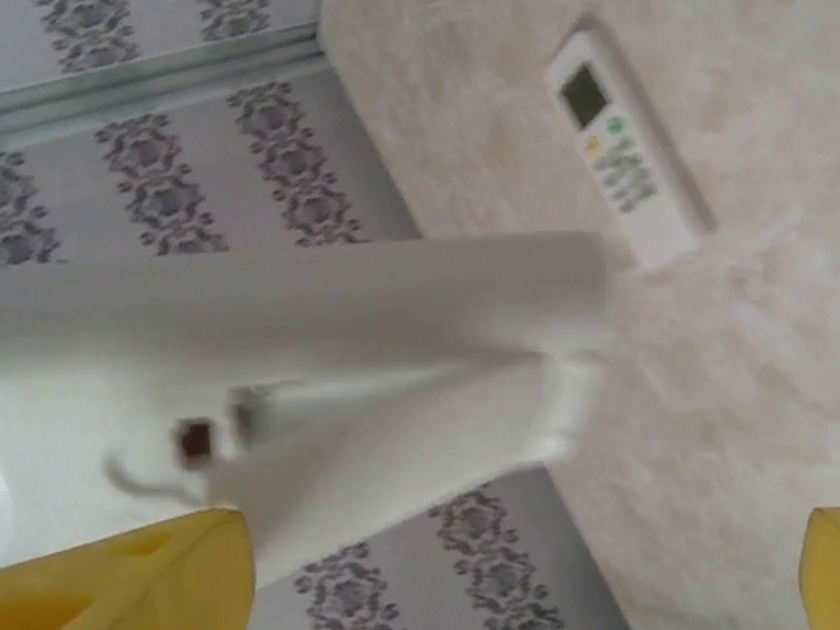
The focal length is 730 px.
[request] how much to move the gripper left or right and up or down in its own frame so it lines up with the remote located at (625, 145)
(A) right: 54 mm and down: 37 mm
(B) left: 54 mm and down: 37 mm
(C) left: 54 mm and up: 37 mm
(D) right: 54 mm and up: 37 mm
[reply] (A)
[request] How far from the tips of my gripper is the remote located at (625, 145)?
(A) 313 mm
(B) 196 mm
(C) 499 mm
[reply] (A)
